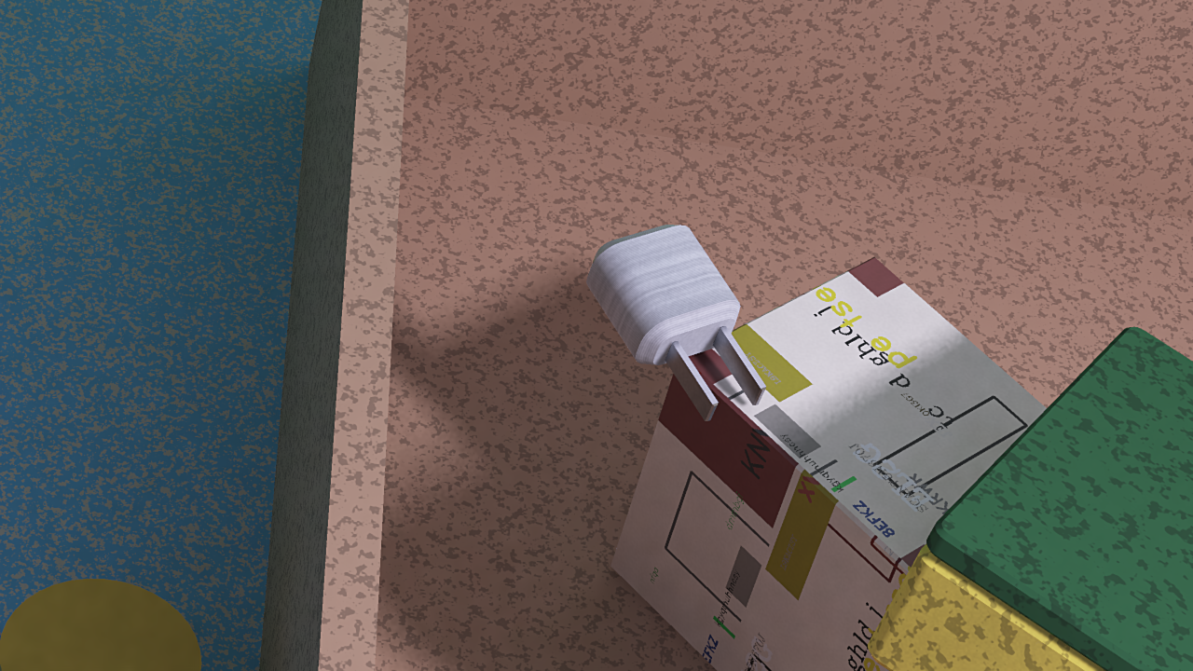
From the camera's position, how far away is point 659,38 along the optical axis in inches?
35.29

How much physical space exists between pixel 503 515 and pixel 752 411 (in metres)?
0.09

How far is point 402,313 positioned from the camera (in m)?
0.85

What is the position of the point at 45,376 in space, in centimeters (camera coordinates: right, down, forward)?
(-13.2, 1.0, 81.5)

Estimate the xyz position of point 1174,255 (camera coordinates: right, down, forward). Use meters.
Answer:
(0.158, -0.022, 0.930)

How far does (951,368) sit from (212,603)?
0.18 m

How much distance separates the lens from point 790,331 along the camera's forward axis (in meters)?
0.77

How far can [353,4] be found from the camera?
2.548 feet

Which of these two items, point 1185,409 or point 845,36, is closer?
point 1185,409

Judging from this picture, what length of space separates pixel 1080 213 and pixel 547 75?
6.03 inches

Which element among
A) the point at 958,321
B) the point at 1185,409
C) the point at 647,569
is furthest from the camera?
the point at 958,321

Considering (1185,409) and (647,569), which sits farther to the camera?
(647,569)

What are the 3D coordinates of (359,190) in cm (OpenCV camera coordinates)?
(-4.9, -3.0, 70.6)

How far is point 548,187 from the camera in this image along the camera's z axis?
0.90 m

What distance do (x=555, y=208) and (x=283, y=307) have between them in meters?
0.08

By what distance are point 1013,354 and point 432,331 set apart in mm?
155

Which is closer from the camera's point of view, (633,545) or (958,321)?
(633,545)

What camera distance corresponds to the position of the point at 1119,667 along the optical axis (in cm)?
64.2

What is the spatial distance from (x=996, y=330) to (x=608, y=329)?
0.11m

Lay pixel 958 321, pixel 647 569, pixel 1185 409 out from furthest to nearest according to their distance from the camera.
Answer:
pixel 958 321
pixel 647 569
pixel 1185 409

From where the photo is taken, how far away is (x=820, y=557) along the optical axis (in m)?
0.74

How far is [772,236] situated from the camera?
35.48 inches

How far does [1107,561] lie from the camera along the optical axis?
66.4 cm
